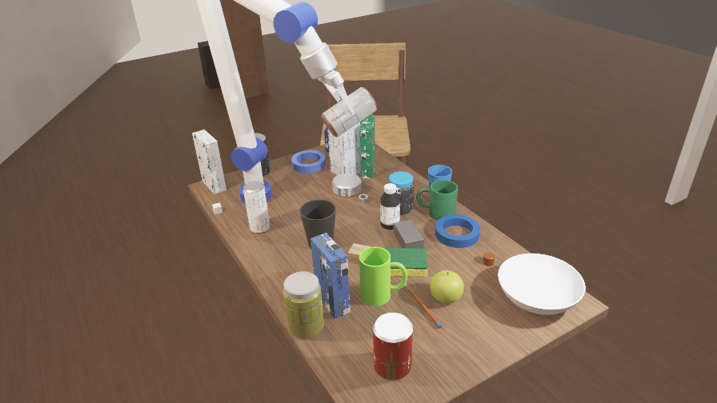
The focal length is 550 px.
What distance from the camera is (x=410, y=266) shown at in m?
1.266

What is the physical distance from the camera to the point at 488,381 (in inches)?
41.00

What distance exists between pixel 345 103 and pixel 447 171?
0.412 metres

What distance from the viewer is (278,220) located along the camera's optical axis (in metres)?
1.488

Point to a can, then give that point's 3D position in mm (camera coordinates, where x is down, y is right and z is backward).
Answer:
(256, 206), at (13, -259, -1389)

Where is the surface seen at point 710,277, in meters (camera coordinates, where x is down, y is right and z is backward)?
(0.342, 1.591, -2.475)

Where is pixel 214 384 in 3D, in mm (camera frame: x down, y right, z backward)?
(689, -544, -2060)

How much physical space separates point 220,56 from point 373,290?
2.246 feet

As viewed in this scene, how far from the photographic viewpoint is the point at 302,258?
53.03 inches

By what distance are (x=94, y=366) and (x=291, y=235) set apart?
125.3 cm

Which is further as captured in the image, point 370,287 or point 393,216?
point 393,216

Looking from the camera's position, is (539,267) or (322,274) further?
(539,267)

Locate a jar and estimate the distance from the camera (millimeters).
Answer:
(403, 190), 1442 millimeters

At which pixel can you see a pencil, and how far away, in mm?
(424,307), 1181 mm

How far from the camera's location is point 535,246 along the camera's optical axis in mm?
2694

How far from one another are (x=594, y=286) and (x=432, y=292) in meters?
1.556

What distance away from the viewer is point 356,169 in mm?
1669

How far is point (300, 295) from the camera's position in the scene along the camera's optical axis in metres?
1.062

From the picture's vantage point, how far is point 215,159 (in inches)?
61.36

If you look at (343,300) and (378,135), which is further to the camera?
(378,135)
